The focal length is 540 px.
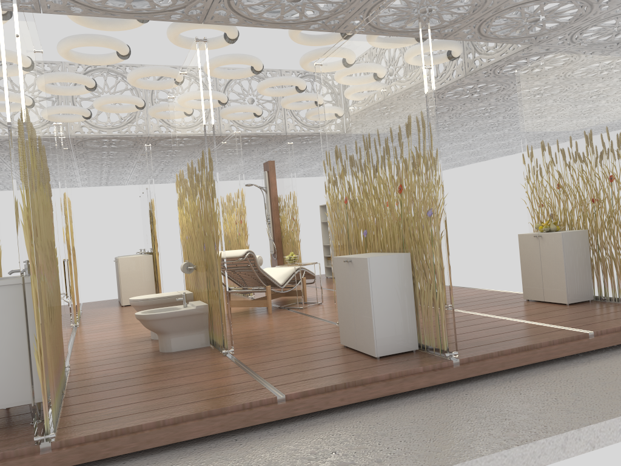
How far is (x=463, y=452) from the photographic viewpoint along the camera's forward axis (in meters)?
2.55

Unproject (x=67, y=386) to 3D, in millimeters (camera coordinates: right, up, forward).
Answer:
(-1727, -1089, 3825)

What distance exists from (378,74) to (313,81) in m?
6.31

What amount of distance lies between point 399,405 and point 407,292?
2.96ft

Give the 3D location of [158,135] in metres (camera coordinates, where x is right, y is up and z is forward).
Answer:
(-2.59, 1.66, 9.16)

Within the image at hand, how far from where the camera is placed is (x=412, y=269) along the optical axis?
3.95m

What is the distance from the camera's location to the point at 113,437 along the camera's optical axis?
2.80m

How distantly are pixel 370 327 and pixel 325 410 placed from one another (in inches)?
29.5

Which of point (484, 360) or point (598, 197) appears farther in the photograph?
point (598, 197)

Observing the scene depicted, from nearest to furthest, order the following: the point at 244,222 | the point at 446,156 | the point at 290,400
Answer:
the point at 290,400 → the point at 244,222 → the point at 446,156

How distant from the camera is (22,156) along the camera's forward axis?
9.18 feet

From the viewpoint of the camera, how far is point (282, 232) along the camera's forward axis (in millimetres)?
10455

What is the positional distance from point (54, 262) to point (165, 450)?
5.20 feet

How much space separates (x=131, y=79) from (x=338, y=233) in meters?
3.45

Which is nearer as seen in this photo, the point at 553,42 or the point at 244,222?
the point at 553,42

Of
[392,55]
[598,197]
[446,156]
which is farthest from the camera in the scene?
[446,156]

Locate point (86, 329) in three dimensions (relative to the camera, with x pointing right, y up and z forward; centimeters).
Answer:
(-272, -117, 652)

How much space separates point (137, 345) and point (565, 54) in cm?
521

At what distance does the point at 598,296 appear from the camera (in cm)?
541

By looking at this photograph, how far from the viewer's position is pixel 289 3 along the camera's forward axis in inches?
171

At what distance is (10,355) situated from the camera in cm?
296

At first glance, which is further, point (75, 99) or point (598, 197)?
point (75, 99)

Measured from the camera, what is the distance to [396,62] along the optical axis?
3935 mm
